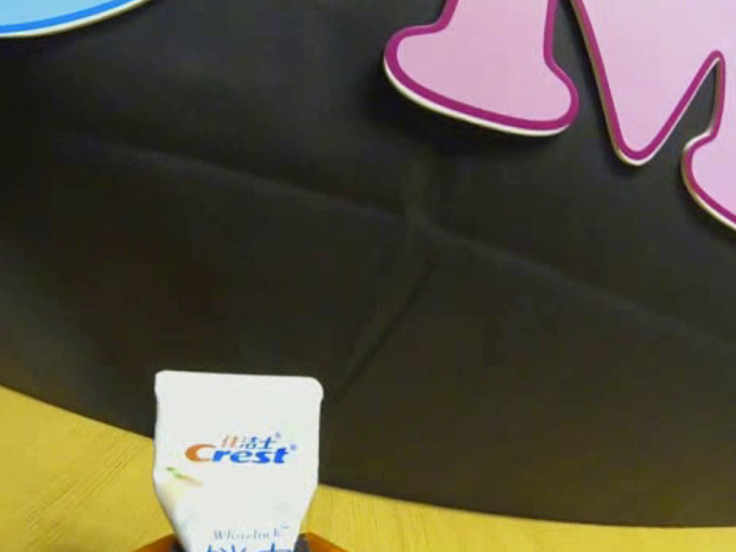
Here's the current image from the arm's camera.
The nearer to the camera, of the spot at pixel column 540, row 313 and the white toothpaste tube at column 240, row 478, is the white toothpaste tube at column 240, row 478.
The direct distance between the white toothpaste tube at column 240, row 478 and the spot at pixel column 395, row 240 works out to 208 millimeters.
The distance from the camera to the spot at pixel column 521, row 457 is 353 millimeters.
The spot at pixel column 53, row 449 lies at roughly 305 millimeters from the camera.
In camera coordinates, the spot at pixel column 395, row 240 has a depth of 301 millimeters.
Going straight from the spot at pixel column 540, row 313 to the spot at pixel column 397, row 313 covers 93 millimeters.
